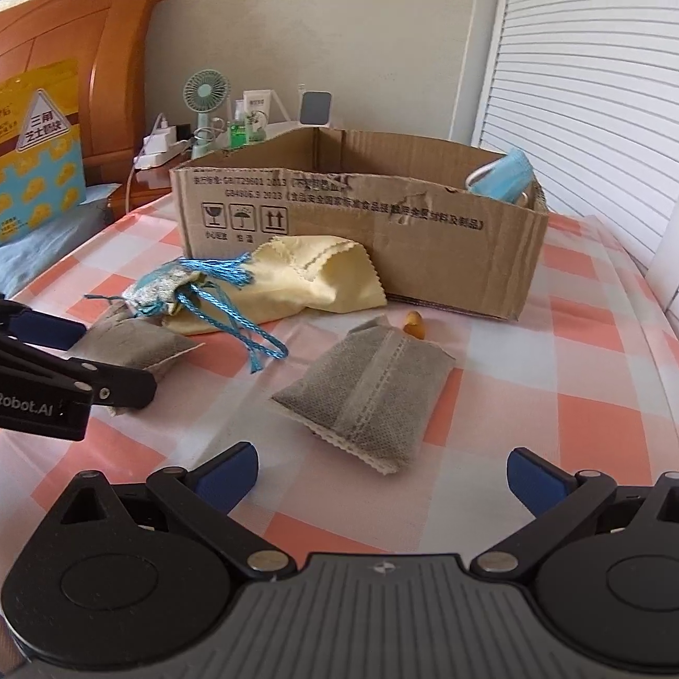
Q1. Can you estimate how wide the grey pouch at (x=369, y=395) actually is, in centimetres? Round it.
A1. To fit around the grey pouch at (x=369, y=395), the fingers should spread 6cm.

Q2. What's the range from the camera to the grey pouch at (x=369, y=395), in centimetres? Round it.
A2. In this image, the depth of the grey pouch at (x=369, y=395) is roughly 17cm.

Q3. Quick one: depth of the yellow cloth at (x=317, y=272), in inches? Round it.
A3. The distance between the lens and the yellow cloth at (x=317, y=272) is 9in.

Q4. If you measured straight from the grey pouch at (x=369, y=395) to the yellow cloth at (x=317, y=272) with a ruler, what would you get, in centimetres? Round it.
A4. The distance of the grey pouch at (x=369, y=395) from the yellow cloth at (x=317, y=272) is about 9cm.

